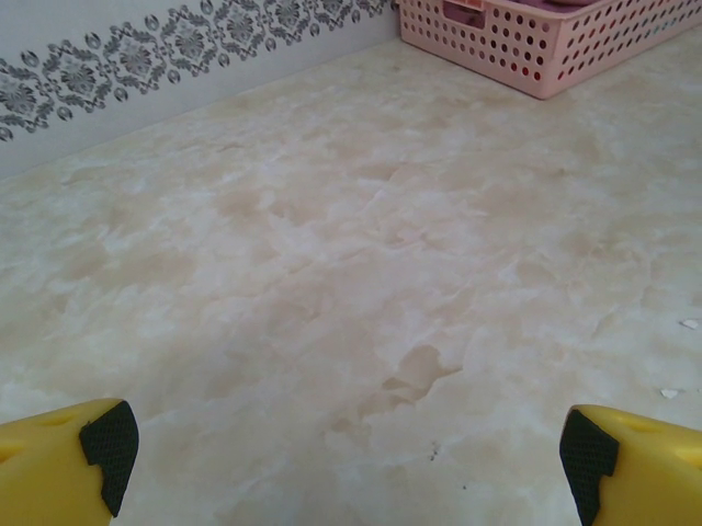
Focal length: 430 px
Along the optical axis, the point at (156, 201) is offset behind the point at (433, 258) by 8.9 cm.
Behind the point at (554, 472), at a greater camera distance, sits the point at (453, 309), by 7.0 cm.
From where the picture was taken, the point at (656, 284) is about 26.7 cm away.
